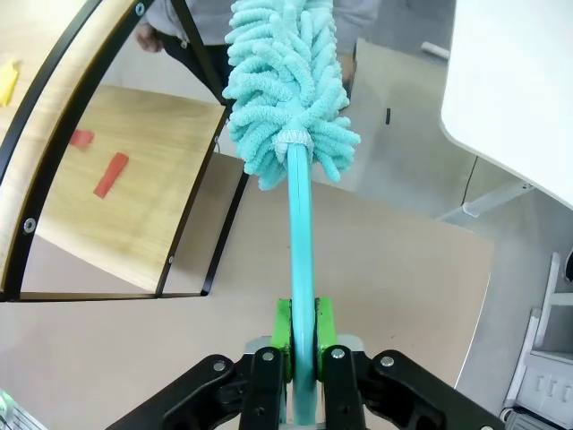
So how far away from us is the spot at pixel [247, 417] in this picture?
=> 7.5 cm
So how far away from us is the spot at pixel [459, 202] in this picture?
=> 131.5 cm
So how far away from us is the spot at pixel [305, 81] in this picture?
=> 13.9 cm
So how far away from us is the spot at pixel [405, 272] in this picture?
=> 43.1 cm
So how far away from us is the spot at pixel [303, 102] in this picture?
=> 14.0 cm
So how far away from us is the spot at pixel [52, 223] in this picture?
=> 30.2 cm
